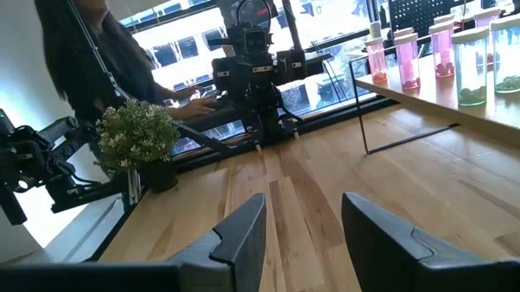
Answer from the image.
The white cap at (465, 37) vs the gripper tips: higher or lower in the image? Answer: higher
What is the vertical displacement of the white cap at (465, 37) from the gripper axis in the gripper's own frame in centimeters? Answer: 6.6 centimeters up
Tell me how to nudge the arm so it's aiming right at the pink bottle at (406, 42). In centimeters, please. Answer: 17.3 centimeters to the right, then 6.7 centimeters up
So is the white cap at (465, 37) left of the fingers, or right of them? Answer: right
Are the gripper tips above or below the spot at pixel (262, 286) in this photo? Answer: above
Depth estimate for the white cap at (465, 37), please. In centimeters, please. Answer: 22.6 centimeters
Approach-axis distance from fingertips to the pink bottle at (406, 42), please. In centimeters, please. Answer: 35.0 centimeters
